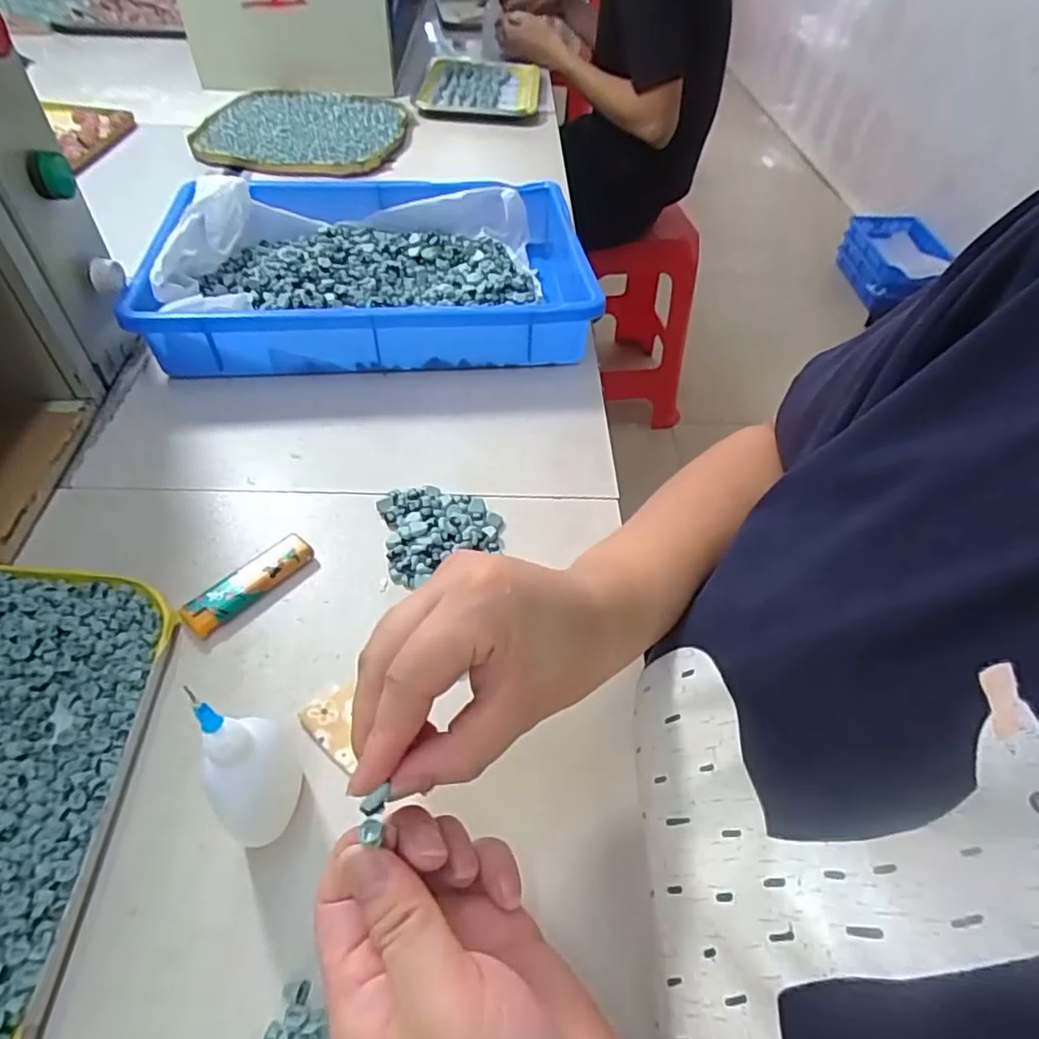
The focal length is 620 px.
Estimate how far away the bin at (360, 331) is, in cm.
55.7
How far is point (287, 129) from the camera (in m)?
0.832
